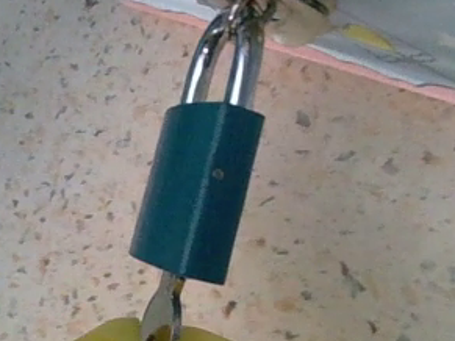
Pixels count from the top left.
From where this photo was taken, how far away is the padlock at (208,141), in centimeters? about 8.3 centimeters
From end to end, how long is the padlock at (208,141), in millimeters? about 39 millimeters
